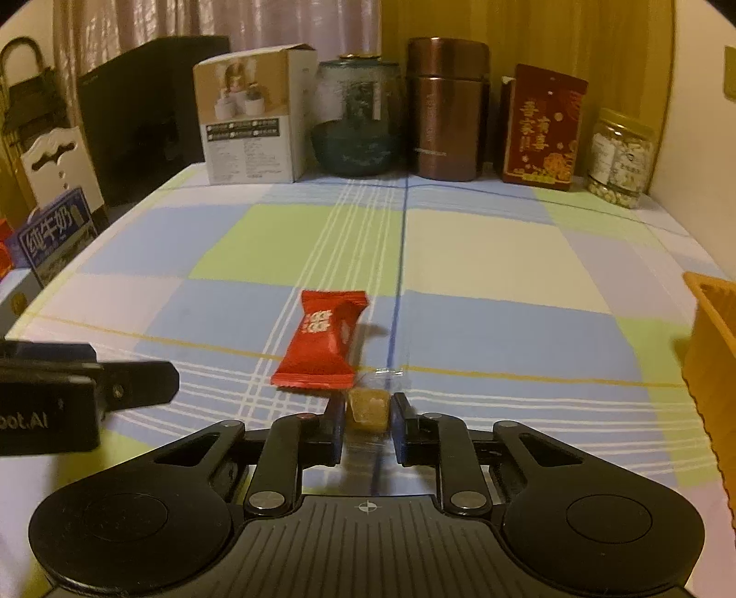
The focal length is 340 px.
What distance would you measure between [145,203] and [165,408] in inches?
14.92

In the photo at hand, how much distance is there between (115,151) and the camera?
0.570 meters

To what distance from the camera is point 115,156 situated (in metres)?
0.580

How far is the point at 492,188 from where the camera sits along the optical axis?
397mm

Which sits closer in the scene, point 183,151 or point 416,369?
point 416,369

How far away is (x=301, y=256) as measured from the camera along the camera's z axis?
0.282 meters

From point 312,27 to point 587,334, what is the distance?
1.355 metres

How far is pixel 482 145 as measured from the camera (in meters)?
0.398

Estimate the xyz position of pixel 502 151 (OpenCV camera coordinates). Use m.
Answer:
(0.182, -0.223, 0.394)

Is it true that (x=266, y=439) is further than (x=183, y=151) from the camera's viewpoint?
No

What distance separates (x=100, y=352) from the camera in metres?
0.197

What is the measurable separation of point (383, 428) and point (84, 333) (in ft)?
0.817

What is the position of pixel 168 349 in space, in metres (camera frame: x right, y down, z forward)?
(-0.130, 0.020, 0.202)

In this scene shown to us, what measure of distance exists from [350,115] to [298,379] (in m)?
0.336

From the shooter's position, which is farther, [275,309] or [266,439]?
[275,309]

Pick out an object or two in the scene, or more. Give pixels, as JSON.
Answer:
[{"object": "milk carton box", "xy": [55, 239]}]

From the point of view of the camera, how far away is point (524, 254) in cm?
28.1

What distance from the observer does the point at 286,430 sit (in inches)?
3.33
